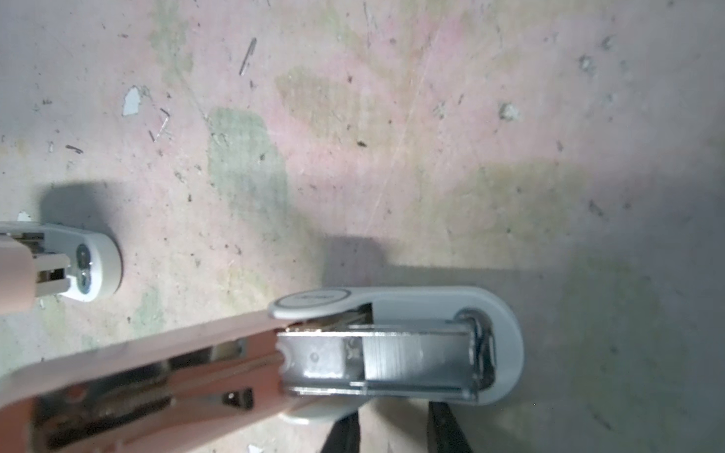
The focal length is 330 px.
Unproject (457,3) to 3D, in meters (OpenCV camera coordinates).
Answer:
(0.026, -0.056, 0.087)

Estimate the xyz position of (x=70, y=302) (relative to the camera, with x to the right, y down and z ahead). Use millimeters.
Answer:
(-138, 34, 171)

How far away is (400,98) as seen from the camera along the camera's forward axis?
0.313ft

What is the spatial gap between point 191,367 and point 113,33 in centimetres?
14.5

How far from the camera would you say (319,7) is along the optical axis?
106mm

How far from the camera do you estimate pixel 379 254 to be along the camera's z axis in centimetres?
10.1

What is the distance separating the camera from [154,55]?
13.8cm

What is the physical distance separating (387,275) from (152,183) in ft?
0.35

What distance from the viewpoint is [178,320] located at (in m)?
0.14

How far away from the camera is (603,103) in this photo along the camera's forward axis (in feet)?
0.24

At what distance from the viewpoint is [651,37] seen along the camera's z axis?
0.229ft

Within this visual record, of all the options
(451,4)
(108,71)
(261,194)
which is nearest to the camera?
(451,4)

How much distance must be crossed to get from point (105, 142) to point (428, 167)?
144 mm

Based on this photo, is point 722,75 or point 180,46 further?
point 180,46

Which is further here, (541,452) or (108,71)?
(108,71)

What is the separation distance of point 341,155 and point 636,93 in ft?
0.25

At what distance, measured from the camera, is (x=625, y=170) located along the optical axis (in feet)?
0.24

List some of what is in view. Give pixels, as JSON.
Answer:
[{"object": "staples", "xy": [400, 352]}]
